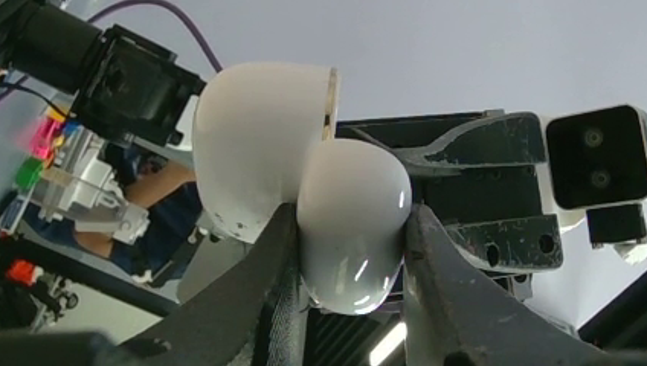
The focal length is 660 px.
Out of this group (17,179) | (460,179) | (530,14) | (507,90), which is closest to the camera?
(460,179)

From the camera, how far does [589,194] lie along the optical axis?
284mm

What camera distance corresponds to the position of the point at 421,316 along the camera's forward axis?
0.341ft

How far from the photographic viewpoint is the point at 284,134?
13.3 centimetres

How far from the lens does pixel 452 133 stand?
0.241 meters

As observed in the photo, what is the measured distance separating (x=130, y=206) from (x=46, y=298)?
5290 mm

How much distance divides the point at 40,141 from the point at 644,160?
2.846 feet

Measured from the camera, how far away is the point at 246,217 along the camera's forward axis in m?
0.144

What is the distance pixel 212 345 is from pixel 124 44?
1.619 feet

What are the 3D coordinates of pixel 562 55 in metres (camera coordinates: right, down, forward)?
(0.318, -0.170, 0.852)

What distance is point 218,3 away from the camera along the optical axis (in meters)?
0.843

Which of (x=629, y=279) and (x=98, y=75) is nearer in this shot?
(x=98, y=75)

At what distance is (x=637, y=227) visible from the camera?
28.3 centimetres

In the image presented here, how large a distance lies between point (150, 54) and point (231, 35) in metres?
0.349

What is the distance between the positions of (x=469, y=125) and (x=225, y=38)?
67.5 cm

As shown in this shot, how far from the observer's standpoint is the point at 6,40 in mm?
515

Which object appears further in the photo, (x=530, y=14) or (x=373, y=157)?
(x=530, y=14)

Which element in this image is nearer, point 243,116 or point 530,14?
point 243,116

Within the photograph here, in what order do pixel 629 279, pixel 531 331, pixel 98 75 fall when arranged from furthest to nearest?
pixel 629 279
pixel 98 75
pixel 531 331

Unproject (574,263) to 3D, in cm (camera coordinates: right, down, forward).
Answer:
(41.6, 13.2, 108.3)

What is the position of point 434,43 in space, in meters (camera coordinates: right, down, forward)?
(0.147, -0.185, 0.855)

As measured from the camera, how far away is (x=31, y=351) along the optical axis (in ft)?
0.117

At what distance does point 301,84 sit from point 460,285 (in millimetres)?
57
